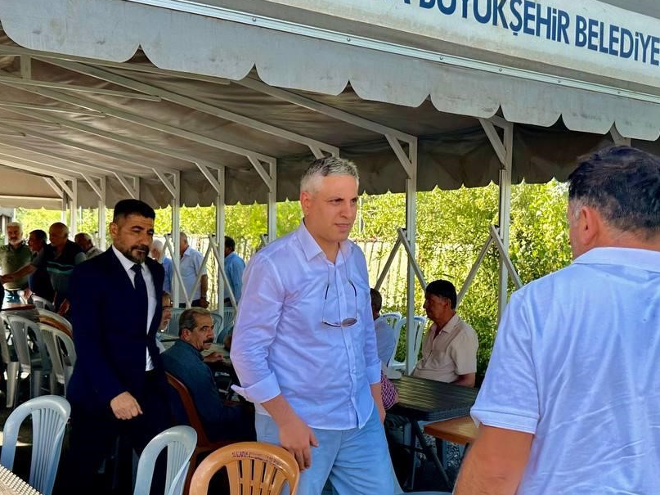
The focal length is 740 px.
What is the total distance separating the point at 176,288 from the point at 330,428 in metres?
8.44

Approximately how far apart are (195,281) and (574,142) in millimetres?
6390

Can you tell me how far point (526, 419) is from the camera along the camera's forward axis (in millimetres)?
1263

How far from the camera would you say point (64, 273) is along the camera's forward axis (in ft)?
23.8

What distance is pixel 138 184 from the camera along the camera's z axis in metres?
10.6

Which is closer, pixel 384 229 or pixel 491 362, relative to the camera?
pixel 491 362

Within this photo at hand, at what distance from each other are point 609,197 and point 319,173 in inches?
44.0

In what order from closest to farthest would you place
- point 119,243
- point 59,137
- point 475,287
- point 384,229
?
point 119,243 → point 59,137 → point 475,287 → point 384,229

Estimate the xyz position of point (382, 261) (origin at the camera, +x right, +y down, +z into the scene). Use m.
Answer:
(0.95, 0.26, 13.64)

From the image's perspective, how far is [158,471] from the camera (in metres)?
4.01

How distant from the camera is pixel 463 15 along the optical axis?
10.9 feet

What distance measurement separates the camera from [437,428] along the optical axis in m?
3.12

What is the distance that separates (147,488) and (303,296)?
79cm

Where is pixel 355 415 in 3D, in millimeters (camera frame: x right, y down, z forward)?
(80, 541, 2387)

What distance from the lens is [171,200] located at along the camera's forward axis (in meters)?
9.85

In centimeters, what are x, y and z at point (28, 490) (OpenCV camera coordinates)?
(-88, 71, 211)

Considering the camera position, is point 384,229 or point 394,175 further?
point 384,229

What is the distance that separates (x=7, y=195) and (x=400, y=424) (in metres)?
7.81

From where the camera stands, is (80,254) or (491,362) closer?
(491,362)

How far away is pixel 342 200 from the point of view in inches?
90.7

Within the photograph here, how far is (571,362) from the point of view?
1248 mm

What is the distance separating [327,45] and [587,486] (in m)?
2.04

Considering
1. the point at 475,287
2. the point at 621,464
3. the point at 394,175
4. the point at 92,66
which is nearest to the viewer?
the point at 621,464
